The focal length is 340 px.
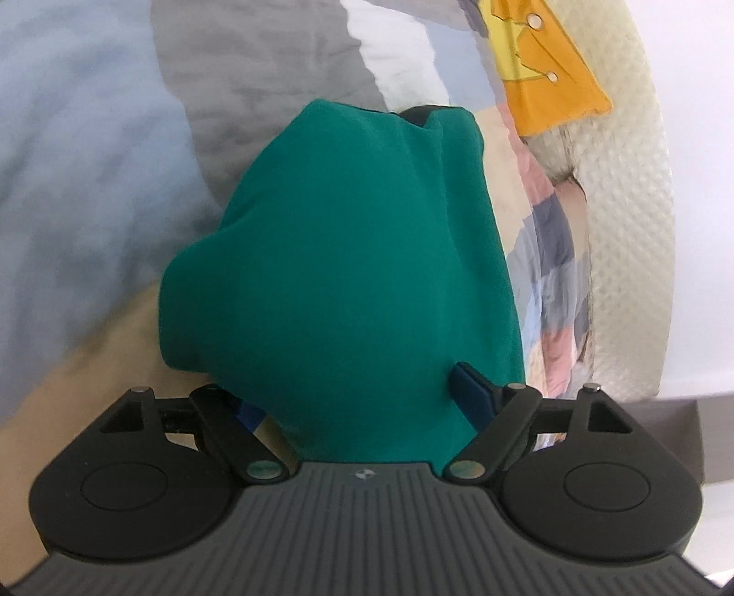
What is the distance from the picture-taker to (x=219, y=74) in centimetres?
14.0

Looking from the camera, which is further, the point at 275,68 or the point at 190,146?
the point at 275,68

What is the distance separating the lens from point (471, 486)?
54mm

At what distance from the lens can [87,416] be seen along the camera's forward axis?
8.8 cm

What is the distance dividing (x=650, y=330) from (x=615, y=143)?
0.70 metres

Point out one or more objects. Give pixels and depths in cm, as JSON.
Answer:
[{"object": "orange cushion", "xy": [546, 69], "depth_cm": 65.8}, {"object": "quilted cream headboard", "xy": [628, 229], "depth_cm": 87.0}]

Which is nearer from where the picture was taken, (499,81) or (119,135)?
(119,135)

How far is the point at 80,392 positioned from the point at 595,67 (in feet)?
3.89

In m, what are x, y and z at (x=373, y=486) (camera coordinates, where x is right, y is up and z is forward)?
(0.001, -0.037, 0.056)

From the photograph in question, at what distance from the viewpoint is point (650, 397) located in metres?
1.07

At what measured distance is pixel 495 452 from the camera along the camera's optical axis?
0.07 meters

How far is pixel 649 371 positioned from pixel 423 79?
4.705ft

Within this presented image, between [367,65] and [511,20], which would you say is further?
[511,20]

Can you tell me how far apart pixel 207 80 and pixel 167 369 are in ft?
0.45

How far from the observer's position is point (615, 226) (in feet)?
2.92

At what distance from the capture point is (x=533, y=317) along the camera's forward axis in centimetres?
73.0

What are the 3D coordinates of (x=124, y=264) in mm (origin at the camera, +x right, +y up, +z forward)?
(-92, 8, 107)

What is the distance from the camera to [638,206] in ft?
2.70
